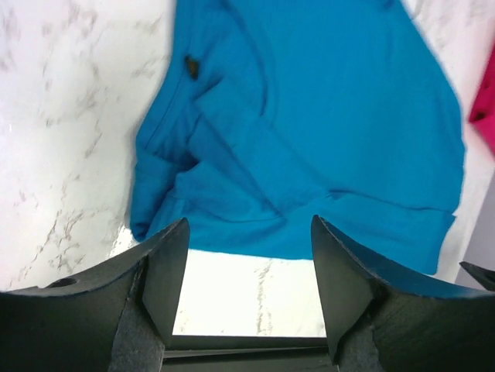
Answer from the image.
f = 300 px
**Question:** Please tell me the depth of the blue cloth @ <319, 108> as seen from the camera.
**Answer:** ~34.2 centimetres

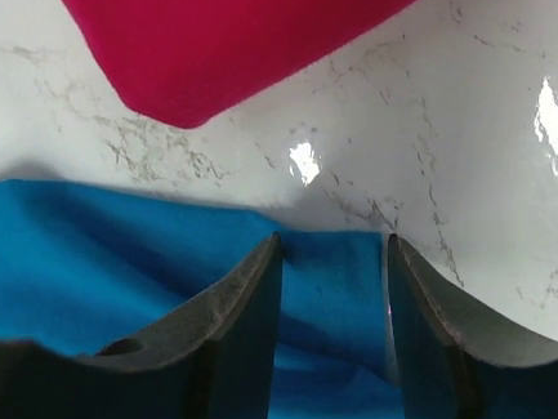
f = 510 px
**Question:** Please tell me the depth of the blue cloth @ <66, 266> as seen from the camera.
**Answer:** ~17.6 centimetres

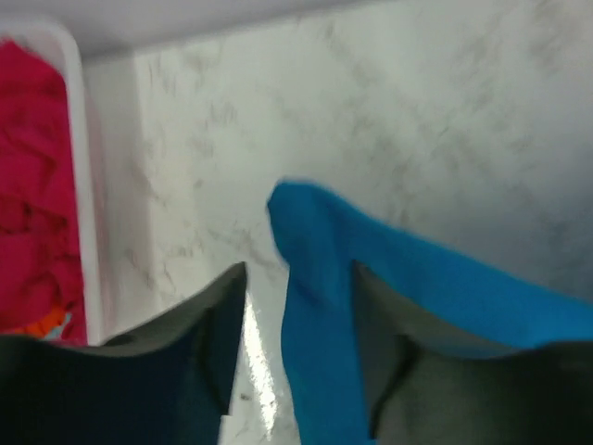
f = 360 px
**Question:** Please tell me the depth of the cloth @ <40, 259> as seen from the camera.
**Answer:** ~30.6 centimetres

